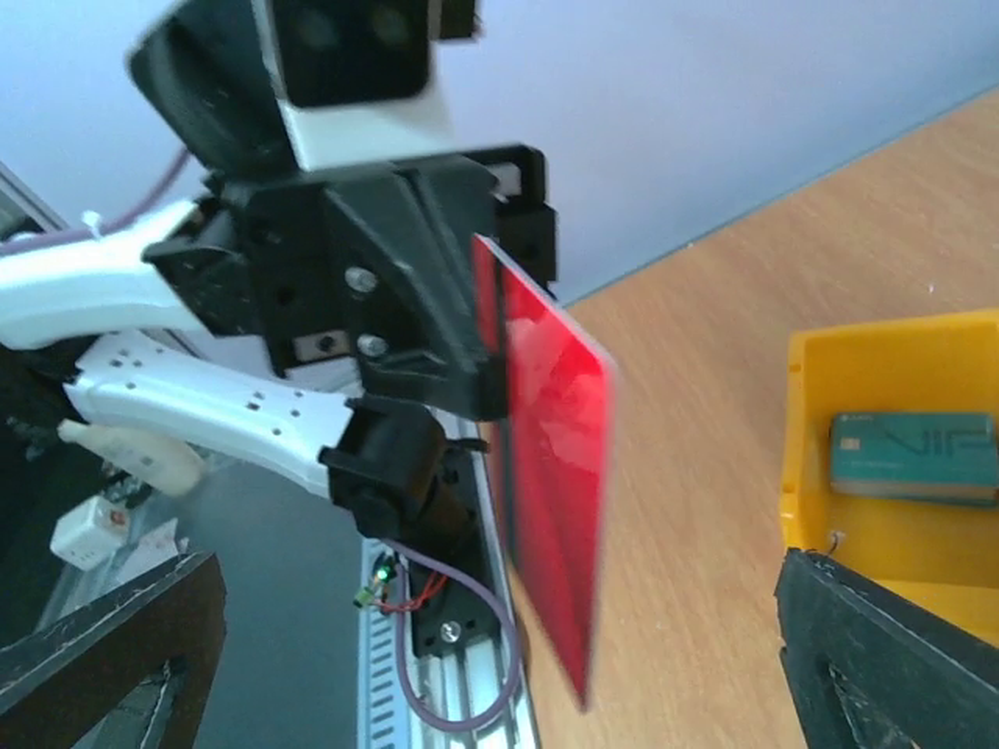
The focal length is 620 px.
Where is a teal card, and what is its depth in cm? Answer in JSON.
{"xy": [912, 456], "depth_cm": 37.5}
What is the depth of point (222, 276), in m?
0.286
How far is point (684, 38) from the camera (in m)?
0.602
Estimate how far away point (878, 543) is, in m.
0.367
